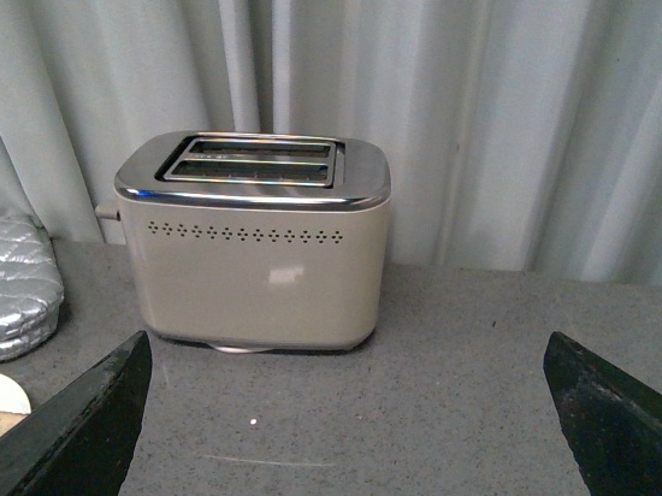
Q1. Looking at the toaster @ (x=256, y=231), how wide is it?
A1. about 9.3 in

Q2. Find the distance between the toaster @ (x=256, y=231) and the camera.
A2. about 16.1 in

